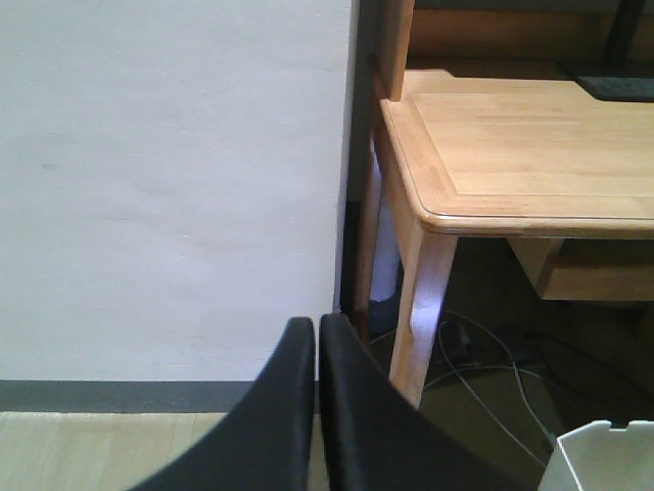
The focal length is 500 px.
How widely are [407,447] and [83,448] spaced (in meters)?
1.181

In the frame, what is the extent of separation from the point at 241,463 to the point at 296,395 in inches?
0.79

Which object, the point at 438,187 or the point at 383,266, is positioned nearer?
the point at 438,187

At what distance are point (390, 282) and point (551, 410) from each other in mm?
472

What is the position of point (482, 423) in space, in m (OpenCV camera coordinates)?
(0.381, 0.457, 1.167)

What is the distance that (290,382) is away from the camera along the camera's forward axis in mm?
86

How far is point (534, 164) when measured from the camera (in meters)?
0.590

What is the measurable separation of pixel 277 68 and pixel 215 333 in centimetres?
54.7

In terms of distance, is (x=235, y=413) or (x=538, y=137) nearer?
(x=235, y=413)

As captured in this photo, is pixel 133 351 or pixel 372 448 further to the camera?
pixel 133 351

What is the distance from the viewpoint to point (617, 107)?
28.95 inches

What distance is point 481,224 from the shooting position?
1.630ft

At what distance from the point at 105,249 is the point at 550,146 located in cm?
71.1

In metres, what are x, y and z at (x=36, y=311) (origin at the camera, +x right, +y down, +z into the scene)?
(-0.528, 0.165, 0.963)

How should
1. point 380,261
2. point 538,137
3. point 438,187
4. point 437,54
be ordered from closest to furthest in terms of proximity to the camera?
point 438,187 → point 538,137 → point 437,54 → point 380,261

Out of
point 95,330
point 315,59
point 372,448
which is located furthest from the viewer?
point 95,330

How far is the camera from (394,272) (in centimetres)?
127.6

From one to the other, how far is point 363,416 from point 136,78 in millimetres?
721

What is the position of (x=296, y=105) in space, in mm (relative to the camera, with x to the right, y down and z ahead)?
(-28, -171, 735)

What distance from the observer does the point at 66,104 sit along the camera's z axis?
0.729m

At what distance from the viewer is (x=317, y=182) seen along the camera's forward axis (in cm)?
80.8

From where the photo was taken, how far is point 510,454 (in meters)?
1.105

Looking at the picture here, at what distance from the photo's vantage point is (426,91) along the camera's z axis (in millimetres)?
779
